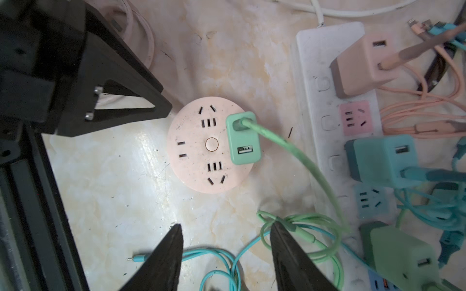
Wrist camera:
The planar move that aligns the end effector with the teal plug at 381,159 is 13.1 centimeters right and 1.2 centimeters up.
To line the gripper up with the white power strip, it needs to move 9.8 centimeters right.
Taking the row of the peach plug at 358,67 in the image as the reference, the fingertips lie below it.
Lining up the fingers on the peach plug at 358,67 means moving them 11.7 centimeters right and 7.7 centimeters up.
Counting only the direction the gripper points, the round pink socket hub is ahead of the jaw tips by 9.3 centimeters.
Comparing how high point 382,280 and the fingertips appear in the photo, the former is lower.
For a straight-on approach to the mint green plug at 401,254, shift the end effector 14.6 centimeters right and 5.4 centimeters down.
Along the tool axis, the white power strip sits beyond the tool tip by 12.6 centimeters.
